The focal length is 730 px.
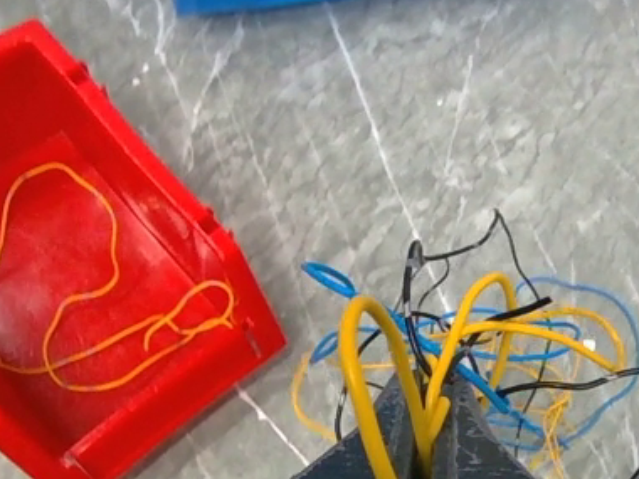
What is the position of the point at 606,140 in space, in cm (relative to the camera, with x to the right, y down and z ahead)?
(19.6, -6.9, 47.9)

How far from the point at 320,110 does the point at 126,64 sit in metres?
0.110

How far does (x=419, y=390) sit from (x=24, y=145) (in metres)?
0.337

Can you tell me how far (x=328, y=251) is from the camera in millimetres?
422

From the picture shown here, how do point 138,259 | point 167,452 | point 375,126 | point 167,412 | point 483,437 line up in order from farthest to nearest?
point 375,126 → point 138,259 → point 167,452 → point 167,412 → point 483,437

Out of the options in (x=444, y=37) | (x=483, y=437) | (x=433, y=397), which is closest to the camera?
(x=483, y=437)

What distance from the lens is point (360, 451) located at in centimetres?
9.8

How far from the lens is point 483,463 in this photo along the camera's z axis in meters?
0.090

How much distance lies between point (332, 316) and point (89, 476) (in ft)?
0.474

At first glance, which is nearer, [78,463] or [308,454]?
[78,463]

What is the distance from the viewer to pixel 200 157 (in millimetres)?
434

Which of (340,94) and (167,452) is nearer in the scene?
(167,452)

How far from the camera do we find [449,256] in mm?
431

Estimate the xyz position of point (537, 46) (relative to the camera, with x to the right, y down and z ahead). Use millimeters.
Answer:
(152, -136, 501)

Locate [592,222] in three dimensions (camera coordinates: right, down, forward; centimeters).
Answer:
(17.8, -1.2, 45.4)

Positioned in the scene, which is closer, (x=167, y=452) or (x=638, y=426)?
(x=167, y=452)

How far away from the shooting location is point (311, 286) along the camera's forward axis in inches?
16.27

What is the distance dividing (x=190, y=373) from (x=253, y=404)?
0.176 ft

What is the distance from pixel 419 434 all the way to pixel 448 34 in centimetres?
42.9

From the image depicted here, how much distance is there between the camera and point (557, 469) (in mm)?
390

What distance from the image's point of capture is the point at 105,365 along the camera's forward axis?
38.2 cm

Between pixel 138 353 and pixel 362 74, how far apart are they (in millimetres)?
217

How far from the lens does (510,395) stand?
402mm
